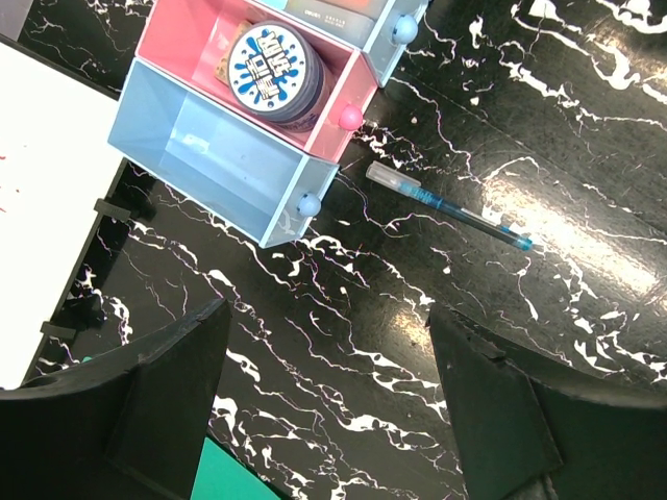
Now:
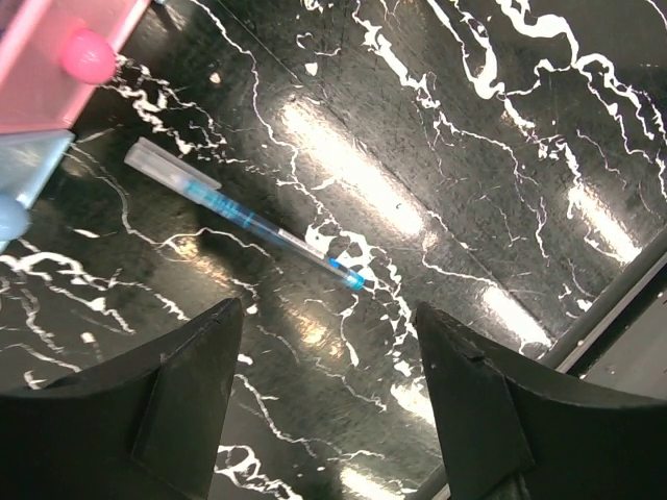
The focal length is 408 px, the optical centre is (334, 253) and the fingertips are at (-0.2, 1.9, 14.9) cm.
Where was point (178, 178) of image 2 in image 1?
[395, 181]
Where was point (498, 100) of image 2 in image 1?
[636, 87]
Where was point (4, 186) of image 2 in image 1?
[312, 188]
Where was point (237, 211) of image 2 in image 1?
[431, 198]
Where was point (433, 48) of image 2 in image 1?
[566, 65]
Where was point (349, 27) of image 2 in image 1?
[498, 69]
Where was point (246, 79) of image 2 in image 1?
[432, 117]
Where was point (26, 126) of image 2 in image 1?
[323, 156]
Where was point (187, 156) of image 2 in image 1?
[399, 169]
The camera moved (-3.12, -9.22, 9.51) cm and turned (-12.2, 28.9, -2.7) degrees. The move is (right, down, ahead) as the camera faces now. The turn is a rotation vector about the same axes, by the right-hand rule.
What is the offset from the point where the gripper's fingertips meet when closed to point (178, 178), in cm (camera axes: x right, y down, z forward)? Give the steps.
In image 1: (395, 181)
Lens distortion: small
Corrected for the turn = (395, 181) rotated by (12.2, -28.9, 2.7) degrees = (185, 76)
Parallax in y = 76 - 178 = -102 px
Pixels from centre = 76 - 253 = -177 px
Depth = (focal length * move down - pixels from centre * move ahead) / parallax = (408 * (-9.22) - (-177) * 9.51) / (-102) = (-3761.76 - (-1683.27)) / (-102) = -2078.49 / (-102) = 20.4 cm
Right of the camera = (x - centre x) * depth / focal length = (178 - 334) * 20.4 / 408 = -7.8 cm
Down from the camera = (y - centre y) * depth / focal length = (178 - 253) * 20.4 / 408 = -3.8 cm
Offset = (right, down, depth) - fingertips = (-7.8, -3.8, 20.4) - (-0.2, 1.9, 14.9) = (-7.6, -5.7, 5.5) cm
If I closed now, would that point be between the fingertips? no
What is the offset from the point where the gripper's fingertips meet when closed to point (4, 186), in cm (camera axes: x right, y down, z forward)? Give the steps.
In image 1: (312, 188)
Lens distortion: small
Corrected for the turn = (312, 188) rotated by (12.2, -28.9, 2.7) degrees = (75, 64)
Parallax in y = 64 - 186 = -122 px
Pixels from centre = 64 - 253 = -189 px
Depth = (focal length * move down - pixels from centre * move ahead) / parallax = (408 * (-9.22) - (-189) * 9.51) / (-122) = (-3761.76 - (-1797.39)) / (-122) = -1964.37 / (-122) = 16.1 cm
Right of the camera ~ -13.2 cm
Down from the camera ~ -2.7 cm
Offset = (right, down, depth) - fingertips = (-13.2, -2.7, 16.1) - (-0.2, 1.9, 14.9) = (-13.0, -4.6, 1.2) cm
If I closed now, would that point be between the fingertips? no
